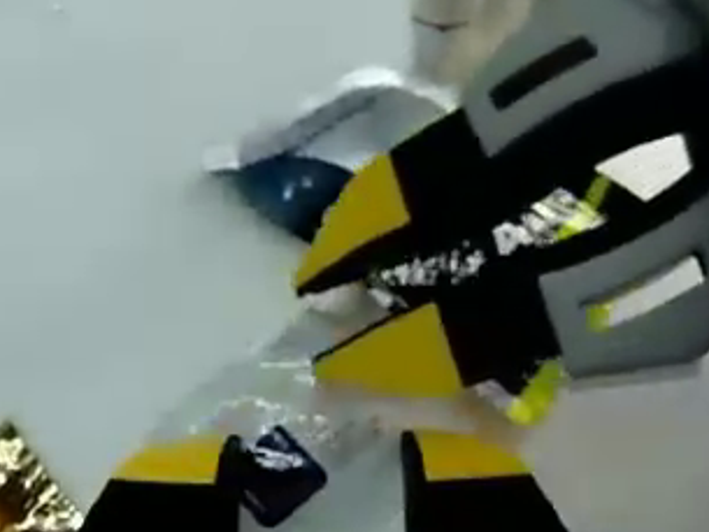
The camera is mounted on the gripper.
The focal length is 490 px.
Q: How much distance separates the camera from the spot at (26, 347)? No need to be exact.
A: approximately 14 cm
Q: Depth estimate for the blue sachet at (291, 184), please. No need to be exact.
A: approximately 19 cm
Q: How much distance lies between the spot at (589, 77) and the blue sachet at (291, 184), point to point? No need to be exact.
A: approximately 12 cm
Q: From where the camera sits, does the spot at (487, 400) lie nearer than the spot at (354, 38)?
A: yep
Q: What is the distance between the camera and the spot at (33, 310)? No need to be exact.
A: approximately 15 cm
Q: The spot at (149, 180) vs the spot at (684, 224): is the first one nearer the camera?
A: nope
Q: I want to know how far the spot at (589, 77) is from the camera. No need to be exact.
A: approximately 9 cm
